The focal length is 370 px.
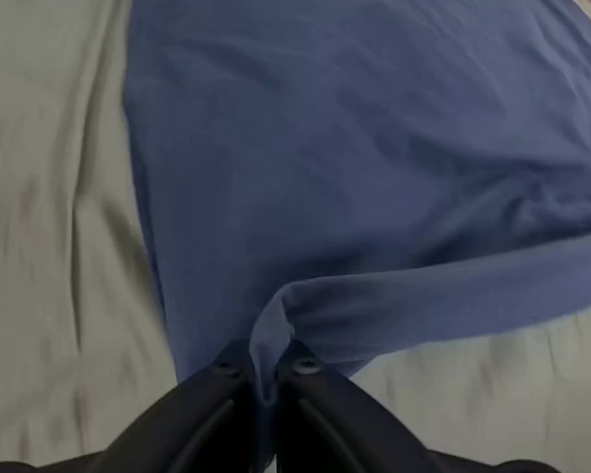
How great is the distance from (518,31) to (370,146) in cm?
27.5

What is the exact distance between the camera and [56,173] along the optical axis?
0.497 ft

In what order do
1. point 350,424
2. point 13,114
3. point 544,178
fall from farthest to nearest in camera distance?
1. point 544,178
2. point 13,114
3. point 350,424

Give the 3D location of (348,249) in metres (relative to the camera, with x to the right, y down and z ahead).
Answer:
(0.025, 0.006, 0.171)

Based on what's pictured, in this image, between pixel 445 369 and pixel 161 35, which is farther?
pixel 161 35

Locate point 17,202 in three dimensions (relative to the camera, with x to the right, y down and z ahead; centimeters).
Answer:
(-13.4, -1.3, 14.2)

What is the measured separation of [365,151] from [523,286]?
11.6 cm

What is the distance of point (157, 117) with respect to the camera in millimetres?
171

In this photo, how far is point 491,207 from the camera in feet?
0.66

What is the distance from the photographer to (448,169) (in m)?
0.20

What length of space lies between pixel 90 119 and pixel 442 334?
209 millimetres

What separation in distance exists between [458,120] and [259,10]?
0.15m

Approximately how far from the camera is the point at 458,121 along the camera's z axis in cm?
21.9

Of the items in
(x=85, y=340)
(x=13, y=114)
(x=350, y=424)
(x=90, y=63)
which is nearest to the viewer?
(x=350, y=424)

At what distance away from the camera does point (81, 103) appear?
168 millimetres

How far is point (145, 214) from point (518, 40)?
14.79 inches

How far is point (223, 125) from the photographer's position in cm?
17.8

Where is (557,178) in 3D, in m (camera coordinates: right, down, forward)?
(0.192, -0.036, 0.222)

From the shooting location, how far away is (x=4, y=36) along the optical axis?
173 mm

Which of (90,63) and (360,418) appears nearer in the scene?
(360,418)

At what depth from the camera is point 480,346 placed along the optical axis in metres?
0.17

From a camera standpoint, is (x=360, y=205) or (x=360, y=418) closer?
(x=360, y=418)

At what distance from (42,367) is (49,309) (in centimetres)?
2.6
